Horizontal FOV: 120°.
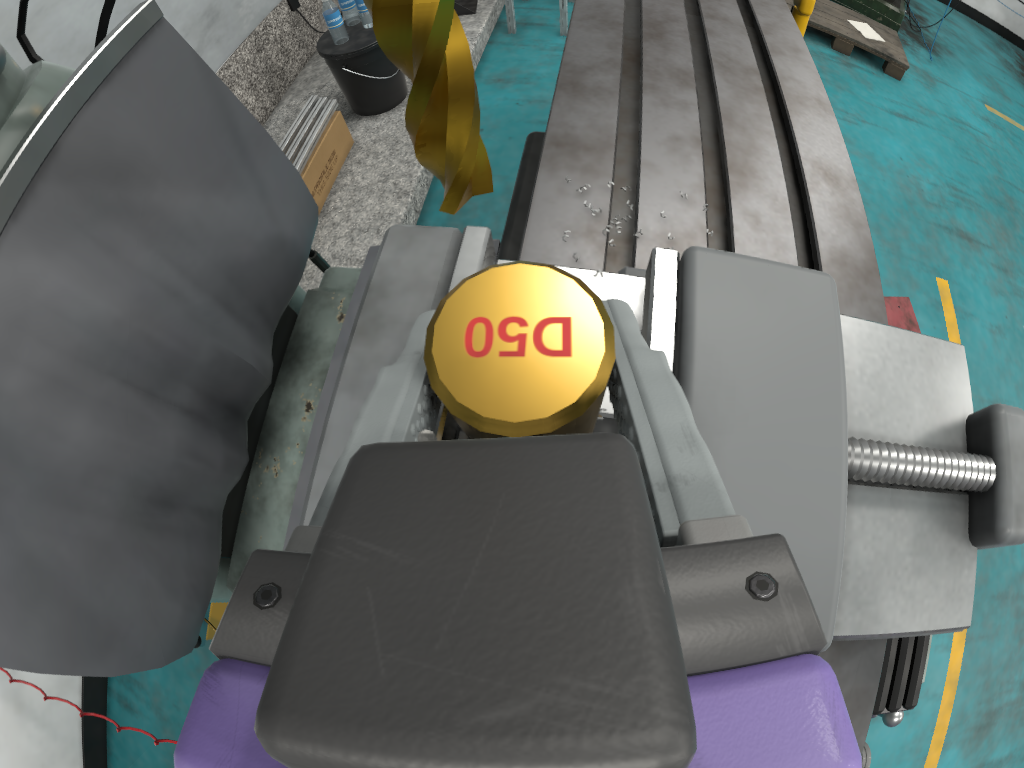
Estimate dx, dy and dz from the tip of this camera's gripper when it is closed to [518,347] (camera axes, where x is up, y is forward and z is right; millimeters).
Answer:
(-11, -47, -2)

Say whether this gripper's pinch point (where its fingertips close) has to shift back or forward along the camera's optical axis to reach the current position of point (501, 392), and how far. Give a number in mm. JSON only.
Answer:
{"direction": "back", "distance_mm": 50}

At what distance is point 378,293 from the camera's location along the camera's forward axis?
0.650 feet

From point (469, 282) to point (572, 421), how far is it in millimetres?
46

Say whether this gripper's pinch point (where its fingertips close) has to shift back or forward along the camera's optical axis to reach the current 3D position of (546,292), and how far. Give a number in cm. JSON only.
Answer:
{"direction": "back", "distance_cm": 4.2}

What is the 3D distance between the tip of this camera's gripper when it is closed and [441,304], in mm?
45

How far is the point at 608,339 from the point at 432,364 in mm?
45

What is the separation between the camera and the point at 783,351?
0.167 m

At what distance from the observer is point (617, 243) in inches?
12.14

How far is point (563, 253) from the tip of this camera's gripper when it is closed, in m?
0.135

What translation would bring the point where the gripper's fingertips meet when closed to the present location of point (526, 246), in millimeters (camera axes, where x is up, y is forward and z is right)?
(64, 123, 5)

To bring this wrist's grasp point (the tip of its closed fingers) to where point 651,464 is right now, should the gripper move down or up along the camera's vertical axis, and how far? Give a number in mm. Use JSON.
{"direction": "down", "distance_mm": 36}

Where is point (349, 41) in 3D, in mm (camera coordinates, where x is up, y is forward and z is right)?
(1230, 1392, -583)

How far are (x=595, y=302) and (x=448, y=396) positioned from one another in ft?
0.146

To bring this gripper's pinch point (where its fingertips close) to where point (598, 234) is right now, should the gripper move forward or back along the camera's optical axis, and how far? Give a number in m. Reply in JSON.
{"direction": "forward", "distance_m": 0.122}

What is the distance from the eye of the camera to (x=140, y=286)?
235 millimetres

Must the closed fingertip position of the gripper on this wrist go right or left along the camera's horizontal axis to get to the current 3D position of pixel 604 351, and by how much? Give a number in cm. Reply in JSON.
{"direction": "right", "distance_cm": 1.9}

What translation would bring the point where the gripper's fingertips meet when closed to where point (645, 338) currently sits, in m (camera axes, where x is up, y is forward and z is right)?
(-0.002, 0.020, 0.048)

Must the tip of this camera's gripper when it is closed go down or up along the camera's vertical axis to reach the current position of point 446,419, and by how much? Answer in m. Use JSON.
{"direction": "down", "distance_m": 0.033}

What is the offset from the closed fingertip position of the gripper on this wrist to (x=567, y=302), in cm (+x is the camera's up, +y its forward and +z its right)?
(0.1, -4.3, 1.0)
